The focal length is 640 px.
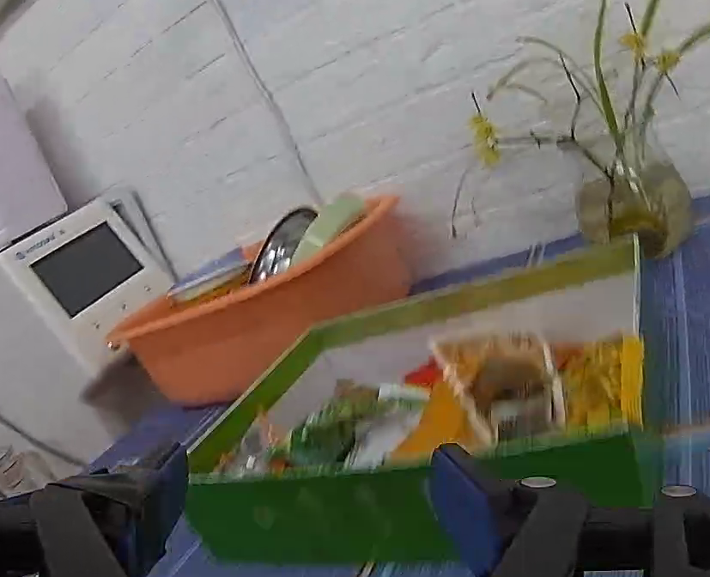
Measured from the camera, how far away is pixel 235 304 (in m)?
0.547

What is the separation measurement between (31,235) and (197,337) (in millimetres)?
399

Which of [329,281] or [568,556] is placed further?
[329,281]

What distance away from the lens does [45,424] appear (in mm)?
880

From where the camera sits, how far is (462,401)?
291 mm

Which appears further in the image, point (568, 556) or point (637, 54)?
point (637, 54)

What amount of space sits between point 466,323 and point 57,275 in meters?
0.592

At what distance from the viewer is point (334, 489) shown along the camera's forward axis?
29.7 centimetres

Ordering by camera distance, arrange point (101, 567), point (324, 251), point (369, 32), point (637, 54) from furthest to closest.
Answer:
point (369, 32)
point (324, 251)
point (637, 54)
point (101, 567)

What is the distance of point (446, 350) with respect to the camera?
31.9 cm

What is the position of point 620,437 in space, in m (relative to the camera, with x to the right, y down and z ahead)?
(0.101, 0.056, 0.224)

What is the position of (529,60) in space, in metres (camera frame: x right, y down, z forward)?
(0.183, -0.235, 0.619)

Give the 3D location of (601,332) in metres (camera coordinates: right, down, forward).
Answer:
(0.172, 0.030, 0.422)

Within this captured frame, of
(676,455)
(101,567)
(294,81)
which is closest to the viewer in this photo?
(101,567)

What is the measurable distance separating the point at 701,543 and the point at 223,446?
0.374m

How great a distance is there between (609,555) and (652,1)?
1.709ft

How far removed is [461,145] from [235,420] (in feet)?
1.354

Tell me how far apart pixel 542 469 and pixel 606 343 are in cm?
6.9

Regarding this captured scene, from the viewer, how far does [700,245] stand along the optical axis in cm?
49.2

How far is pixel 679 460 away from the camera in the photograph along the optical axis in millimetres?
282

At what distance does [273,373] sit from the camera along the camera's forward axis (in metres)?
0.477

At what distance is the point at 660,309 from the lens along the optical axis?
0.429 metres

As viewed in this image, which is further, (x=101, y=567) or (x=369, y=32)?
(x=369, y=32)
